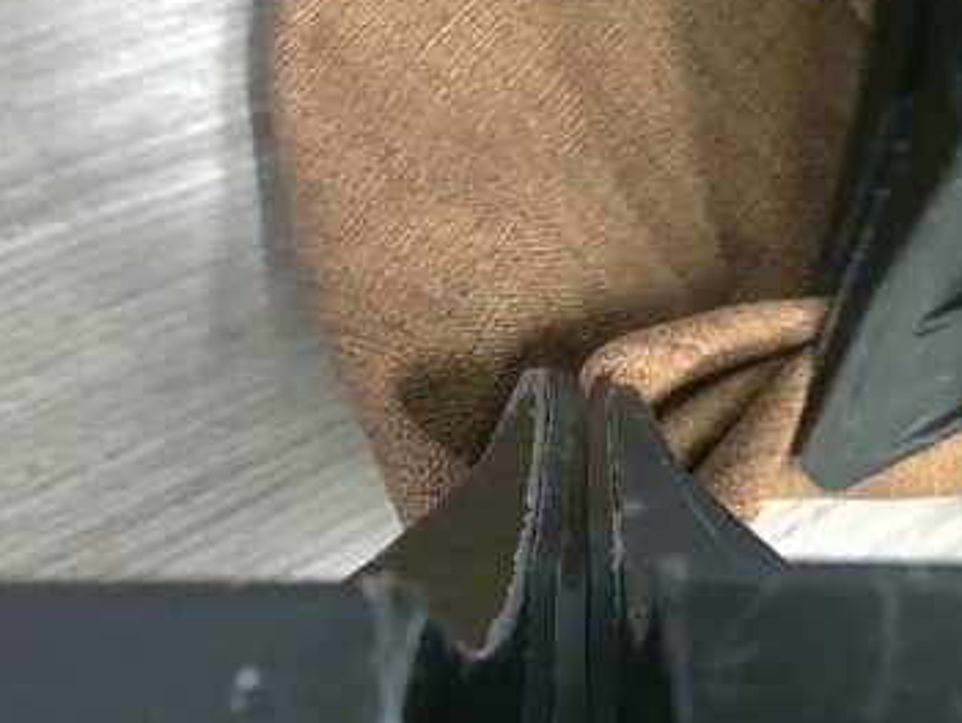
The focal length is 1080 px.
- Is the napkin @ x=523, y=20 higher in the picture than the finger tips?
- yes
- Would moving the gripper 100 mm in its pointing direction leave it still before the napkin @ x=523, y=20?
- no
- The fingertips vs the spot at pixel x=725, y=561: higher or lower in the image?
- higher
